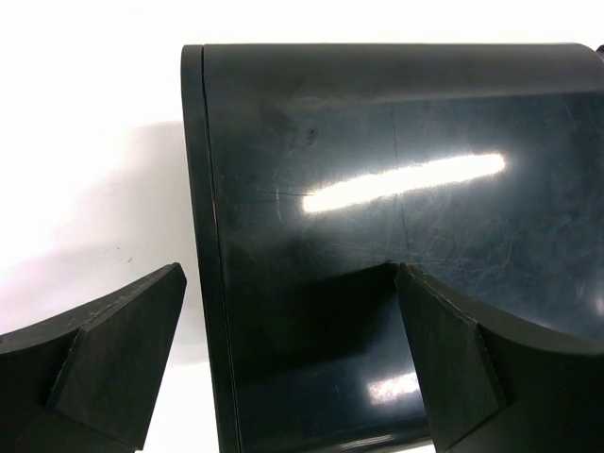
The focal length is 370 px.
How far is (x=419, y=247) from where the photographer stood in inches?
5.96

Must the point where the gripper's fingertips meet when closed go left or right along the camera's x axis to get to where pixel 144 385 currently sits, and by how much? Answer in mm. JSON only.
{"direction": "left", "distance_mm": 43}

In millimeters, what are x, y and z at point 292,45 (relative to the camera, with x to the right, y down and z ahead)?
(-5, -72, 146)

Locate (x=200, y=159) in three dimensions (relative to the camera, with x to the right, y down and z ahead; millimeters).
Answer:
(-38, -24, 134)

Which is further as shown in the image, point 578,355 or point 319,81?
point 319,81

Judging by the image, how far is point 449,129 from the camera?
0.149 m

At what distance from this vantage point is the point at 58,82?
0.287m

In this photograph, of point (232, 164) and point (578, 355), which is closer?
point (578, 355)

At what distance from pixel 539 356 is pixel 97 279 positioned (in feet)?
1.053

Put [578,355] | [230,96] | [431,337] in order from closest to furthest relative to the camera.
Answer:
1. [578,355]
2. [431,337]
3. [230,96]

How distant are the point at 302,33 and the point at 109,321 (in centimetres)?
29.8

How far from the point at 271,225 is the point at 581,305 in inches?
5.76

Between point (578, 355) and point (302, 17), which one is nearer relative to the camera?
point (578, 355)

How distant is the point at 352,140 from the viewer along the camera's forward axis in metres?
0.142

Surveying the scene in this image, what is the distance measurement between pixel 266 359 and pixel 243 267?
0.037 metres

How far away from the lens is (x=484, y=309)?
0.096 metres

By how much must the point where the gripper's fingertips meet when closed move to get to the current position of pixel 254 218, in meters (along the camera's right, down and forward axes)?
(-0.012, -0.022, -0.011)

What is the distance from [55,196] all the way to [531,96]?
1.074ft

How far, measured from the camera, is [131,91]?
29.7 cm

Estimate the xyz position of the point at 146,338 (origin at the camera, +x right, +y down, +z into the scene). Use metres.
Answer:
(-0.049, 0.035, 0.114)

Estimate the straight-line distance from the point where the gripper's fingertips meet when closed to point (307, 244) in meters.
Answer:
0.015

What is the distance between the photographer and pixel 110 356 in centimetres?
9.4

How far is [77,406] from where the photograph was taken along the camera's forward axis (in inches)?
3.16

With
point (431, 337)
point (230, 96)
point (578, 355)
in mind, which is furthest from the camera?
point (230, 96)

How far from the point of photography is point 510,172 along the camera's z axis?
0.509ft

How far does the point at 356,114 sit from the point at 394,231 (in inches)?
1.91

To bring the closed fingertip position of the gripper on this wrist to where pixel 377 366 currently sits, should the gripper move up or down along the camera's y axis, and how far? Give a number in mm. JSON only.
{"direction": "down", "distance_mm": 39}
